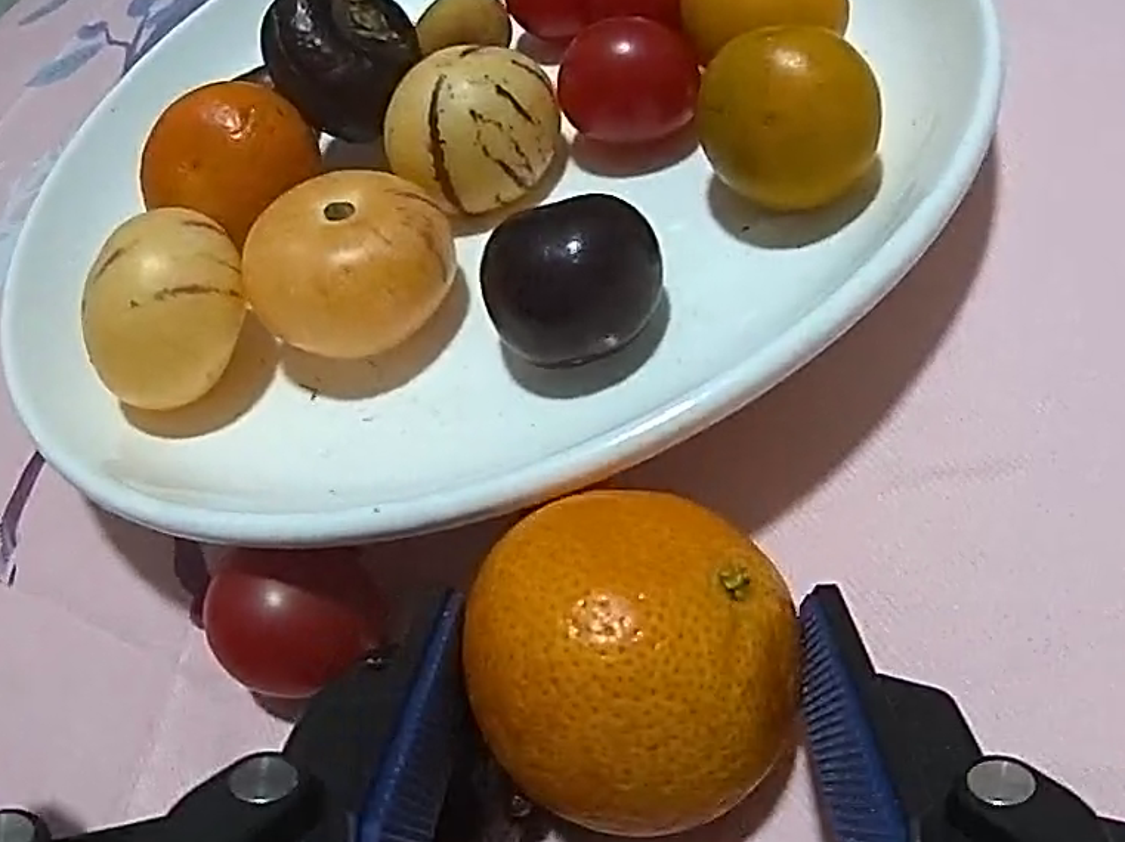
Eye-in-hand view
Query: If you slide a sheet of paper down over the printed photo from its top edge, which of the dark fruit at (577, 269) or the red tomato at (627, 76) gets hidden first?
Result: the red tomato
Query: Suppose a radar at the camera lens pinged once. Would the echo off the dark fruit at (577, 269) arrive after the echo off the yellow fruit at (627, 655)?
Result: yes
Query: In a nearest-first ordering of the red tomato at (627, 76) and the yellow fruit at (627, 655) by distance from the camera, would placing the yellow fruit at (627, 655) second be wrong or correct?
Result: wrong
